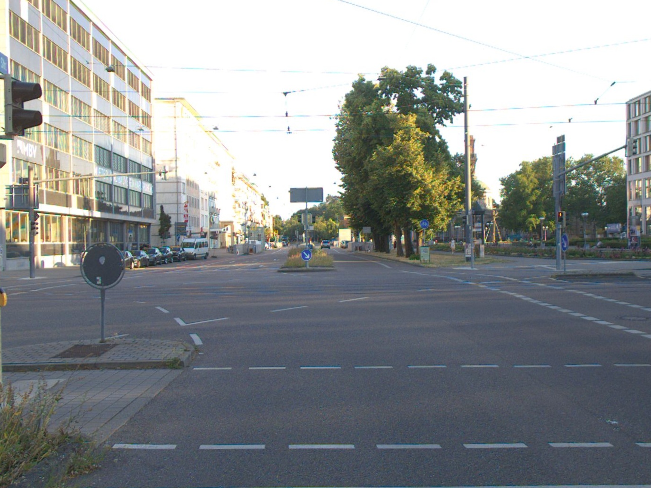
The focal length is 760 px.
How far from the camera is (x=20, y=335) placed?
13977mm

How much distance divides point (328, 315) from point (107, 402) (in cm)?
908

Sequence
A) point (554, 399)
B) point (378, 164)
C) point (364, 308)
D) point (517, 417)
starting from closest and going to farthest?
point (517, 417) → point (554, 399) → point (364, 308) → point (378, 164)

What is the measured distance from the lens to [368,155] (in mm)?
69748

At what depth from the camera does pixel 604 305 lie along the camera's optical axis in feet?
58.2

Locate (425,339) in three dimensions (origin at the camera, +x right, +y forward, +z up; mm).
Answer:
(1655, 12656, -1505)

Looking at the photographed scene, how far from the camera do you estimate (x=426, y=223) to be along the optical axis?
171 feet

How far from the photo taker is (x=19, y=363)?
32.2 feet

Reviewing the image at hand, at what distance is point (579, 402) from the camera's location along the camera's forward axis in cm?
766

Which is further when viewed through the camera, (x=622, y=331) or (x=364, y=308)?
(x=364, y=308)

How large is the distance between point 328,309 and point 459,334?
5.06 meters

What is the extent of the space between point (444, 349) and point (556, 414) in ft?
14.5

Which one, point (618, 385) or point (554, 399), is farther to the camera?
point (618, 385)

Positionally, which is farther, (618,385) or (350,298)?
(350,298)

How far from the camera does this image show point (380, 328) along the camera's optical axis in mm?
14086

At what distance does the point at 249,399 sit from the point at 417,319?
8.24 meters

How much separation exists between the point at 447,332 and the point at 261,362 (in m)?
4.45

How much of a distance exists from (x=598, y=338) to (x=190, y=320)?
7.99m

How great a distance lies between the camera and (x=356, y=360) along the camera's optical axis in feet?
34.0

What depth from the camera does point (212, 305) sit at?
18884 millimetres

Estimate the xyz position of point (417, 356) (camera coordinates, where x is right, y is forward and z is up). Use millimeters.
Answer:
(1301, 10769, -1516)

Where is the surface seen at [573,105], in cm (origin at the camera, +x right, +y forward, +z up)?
(758, 2326, 405)

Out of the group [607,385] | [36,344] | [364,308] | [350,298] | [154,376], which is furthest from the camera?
[350,298]
